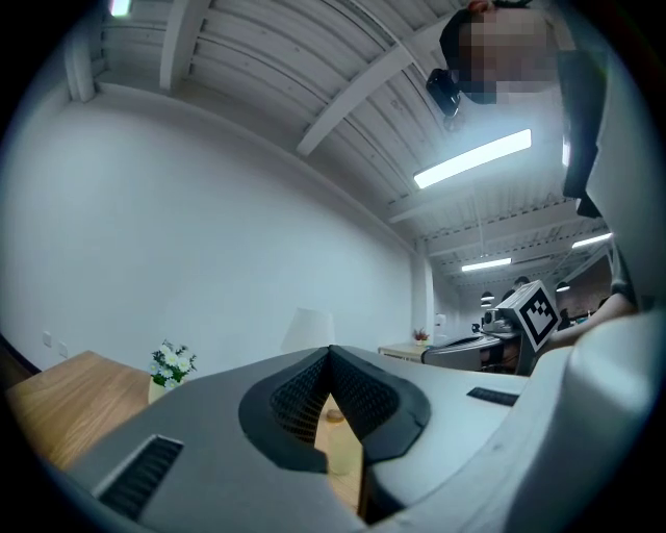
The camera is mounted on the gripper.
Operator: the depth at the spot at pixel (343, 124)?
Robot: 1.190 m.
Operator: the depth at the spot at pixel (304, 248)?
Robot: 1.338 m.
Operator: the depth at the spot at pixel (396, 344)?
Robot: 1.989 m.
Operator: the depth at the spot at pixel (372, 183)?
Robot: 1.852 m.
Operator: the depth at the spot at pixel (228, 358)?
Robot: 0.812 m.
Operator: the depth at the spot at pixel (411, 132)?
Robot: 1.150 m.
